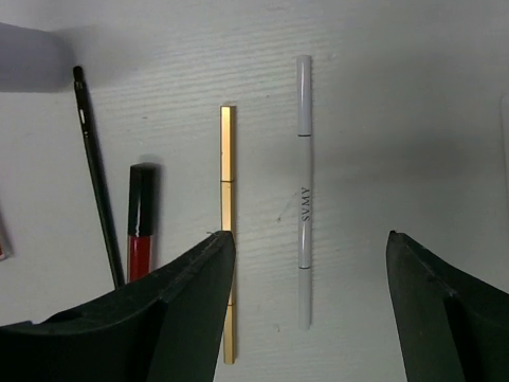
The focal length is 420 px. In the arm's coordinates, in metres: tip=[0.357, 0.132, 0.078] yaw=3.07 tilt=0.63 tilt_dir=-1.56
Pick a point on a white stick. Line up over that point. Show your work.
White stick: pixel (305, 195)
Going straight down, the gripper lands at: (319, 188)
Offset right in the picture ≈ -0.008 m
Offset up in the picture ≈ -0.004 m
Picture right, in the arm's axes = (cos(yaw), sin(yaw)) = (cos(3.07), sin(3.07)) = (-0.997, 0.072)
Picture up, in the arm's axes = (-sin(yaw), cos(yaw)) = (-0.072, -0.997)
Move = offset right · picture right + offset up · picture up = -0.008 · (-0.997, 0.072) + (-0.004) · (-0.072, -0.997) = (0.008, 0.003) m
Goal = tip + move = (0.357, 0.132) + (0.008, 0.003) = (0.365, 0.135) m
Distance to move = √(0.008² + 0.003²) = 0.009 m
Lined up to begin with (within 0.02 m)? 0.009 < 0.02, so yes
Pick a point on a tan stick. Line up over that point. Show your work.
Tan stick: pixel (228, 205)
Going straight down, the gripper lands at: (319, 188)
Offset right in the picture ≈ -0.049 m
Offset up in the picture ≈ -0.010 m
Picture right, in the arm's axes = (cos(yaw), sin(yaw)) = (cos(3.07), sin(3.07)) = (-0.997, 0.072)
Picture up, in the arm's axes = (-sin(yaw), cos(yaw)) = (-0.072, -0.997)
Move = offset right · picture right + offset up · picture up = -0.049 · (-0.997, 0.072) + (-0.010) · (-0.072, -0.997) = (0.050, 0.006) m
Goal = tip + move = (0.357, 0.132) + (0.050, 0.006) = (0.407, 0.138) m
Distance to move = √(0.050² + 0.006²) = 0.050 m
Lined up to begin with (within 0.02 m)? 0.050 ≥ 0.02, so no
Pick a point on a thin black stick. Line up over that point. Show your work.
Thin black stick: pixel (95, 168)
Going straight down, the gripper lands at: (319, 188)
Offset right in the picture ≈ -0.122 m
Offset up in the picture ≈ 0.011 m
Picture right, in the arm's axes = (cos(yaw), sin(yaw)) = (cos(3.07), sin(3.07)) = (-0.997, 0.072)
Picture up, in the arm's axes = (-sin(yaw), cos(yaw)) = (-0.072, -0.997)
Move = offset right · picture right + offset up · picture up = -0.122 · (-0.997, 0.072) + 0.011 · (-0.072, -0.997) = (0.121, -0.020) m
Goal = tip + move = (0.357, 0.132) + (0.121, -0.020) = (0.478, 0.112) m
Distance to move = √(0.121² + (-0.020)²) = 0.123 m
Lined up to begin with (within 0.02 m)? 0.123 ≥ 0.02, so no
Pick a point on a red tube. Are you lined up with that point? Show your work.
Red tube: pixel (141, 221)
Going straight down, the gripper lands at: (319, 188)
Offset right in the picture ≈ -0.096 m
Offset up in the picture ≈ -0.017 m
Picture right, in the arm's axes = (cos(yaw), sin(yaw)) = (cos(3.07), sin(3.07)) = (-0.997, 0.072)
Picture up, in the arm's axes = (-sin(yaw), cos(yaw)) = (-0.072, -0.997)
Move = offset right · picture right + offset up · picture up = -0.096 · (-0.997, 0.072) + (-0.017) · (-0.072, -0.997) = (0.097, 0.010) m
Goal = tip + move = (0.357, 0.132) + (0.097, 0.010) = (0.454, 0.142) m
Distance to move = √(0.097² + 0.010²) = 0.098 m
Lined up (within 0.02 m)? 0.098 ≥ 0.02, so no
